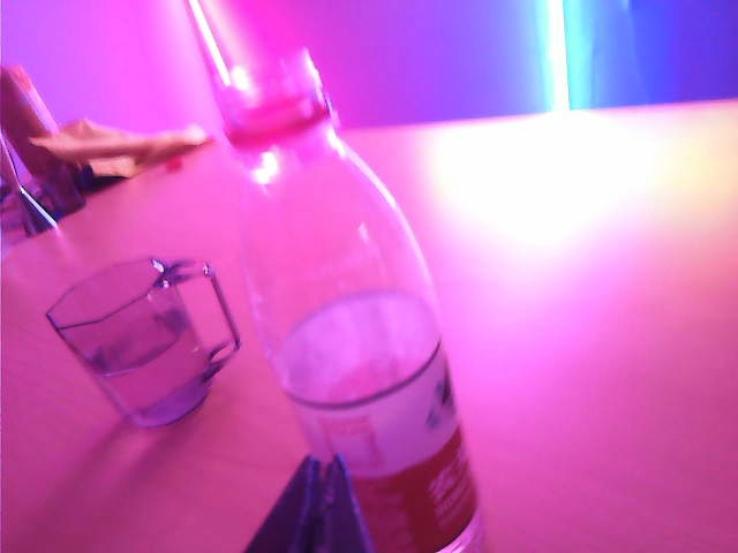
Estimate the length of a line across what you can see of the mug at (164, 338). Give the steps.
Physical size ≈ 11.7 cm
Opposite edges: (107, 267), (207, 392)
Apparent size = √((207 - 107)² + (392 - 267)²) = 160 px
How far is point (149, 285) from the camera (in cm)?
38.7
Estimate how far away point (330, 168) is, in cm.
16.3
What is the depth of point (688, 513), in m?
0.243
